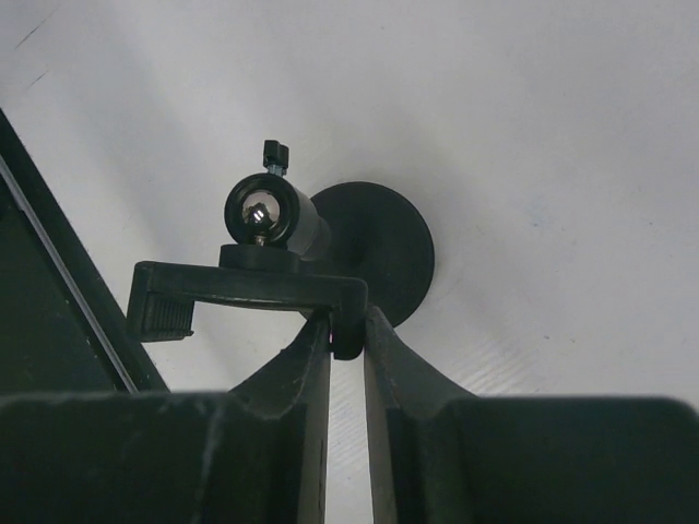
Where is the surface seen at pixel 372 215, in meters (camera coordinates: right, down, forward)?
(0.016, -0.037, 0.301)

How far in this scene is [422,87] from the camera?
12.25 inches

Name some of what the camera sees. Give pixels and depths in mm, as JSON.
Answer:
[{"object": "phone stand", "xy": [377, 246], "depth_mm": 299}]

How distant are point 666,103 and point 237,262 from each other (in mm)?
303

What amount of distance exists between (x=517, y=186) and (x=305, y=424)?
27.2 cm

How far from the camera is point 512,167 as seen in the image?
29.6 cm

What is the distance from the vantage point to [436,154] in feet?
1.005

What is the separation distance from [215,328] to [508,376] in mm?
219

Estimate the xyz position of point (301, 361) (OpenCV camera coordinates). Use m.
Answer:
(-0.011, 0.021, 0.096)

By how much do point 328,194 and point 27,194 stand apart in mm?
278

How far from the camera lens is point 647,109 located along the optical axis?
0.923 ft

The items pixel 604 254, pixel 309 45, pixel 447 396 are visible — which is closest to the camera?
pixel 447 396

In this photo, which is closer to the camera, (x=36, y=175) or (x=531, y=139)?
(x=531, y=139)

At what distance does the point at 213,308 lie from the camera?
333 mm

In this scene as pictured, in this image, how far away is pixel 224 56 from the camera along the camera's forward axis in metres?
0.343

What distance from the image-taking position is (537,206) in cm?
29.1

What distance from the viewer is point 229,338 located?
32.9 cm

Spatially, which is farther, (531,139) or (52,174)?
(52,174)
